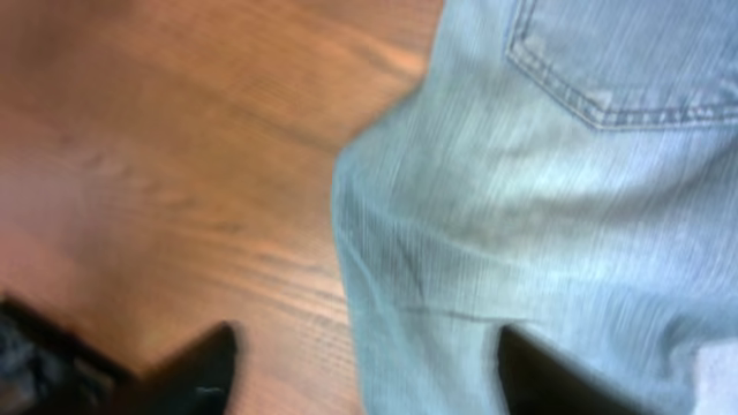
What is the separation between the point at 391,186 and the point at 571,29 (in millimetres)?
139

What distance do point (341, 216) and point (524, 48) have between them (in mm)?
157

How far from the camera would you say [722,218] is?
0.688ft

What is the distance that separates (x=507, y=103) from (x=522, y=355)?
18.3 centimetres

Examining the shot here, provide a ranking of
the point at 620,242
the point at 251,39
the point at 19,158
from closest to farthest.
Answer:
the point at 620,242, the point at 251,39, the point at 19,158

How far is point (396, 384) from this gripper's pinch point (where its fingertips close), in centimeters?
22.6

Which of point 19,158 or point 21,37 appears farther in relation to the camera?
point 19,158

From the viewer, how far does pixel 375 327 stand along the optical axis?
28.6 centimetres

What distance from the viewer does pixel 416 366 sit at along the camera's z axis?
284 millimetres

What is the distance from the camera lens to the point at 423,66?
0.233 m

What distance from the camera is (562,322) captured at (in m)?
0.246

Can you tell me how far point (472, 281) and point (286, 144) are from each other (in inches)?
6.40

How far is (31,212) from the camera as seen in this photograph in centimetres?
35.8

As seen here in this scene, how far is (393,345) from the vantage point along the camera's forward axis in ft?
0.935

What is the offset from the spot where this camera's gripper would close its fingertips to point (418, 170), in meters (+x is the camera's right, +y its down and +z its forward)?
(0.035, -0.059, 0.154)

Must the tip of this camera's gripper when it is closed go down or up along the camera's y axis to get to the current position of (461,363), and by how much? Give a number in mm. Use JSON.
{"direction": "down", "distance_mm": 80}

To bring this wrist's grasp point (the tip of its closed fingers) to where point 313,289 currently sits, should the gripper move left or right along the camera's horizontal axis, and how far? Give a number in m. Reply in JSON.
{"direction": "left", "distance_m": 0.041}

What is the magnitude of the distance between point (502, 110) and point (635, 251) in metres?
0.119

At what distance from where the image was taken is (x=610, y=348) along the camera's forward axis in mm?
241

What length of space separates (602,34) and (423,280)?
18.3 cm

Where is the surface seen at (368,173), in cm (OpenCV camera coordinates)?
(0.2, -2.2, 25.9)

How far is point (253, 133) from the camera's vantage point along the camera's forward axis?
0.904 ft

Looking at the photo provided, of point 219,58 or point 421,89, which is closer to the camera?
point 421,89

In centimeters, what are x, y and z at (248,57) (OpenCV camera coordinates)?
(-8.3, -10.5, 26.2)

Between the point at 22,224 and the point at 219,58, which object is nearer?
the point at 219,58

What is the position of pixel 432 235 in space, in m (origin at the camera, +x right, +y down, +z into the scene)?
(0.046, 0.020, 0.257)

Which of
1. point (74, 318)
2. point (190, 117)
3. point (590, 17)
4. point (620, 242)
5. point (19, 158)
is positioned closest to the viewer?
point (590, 17)
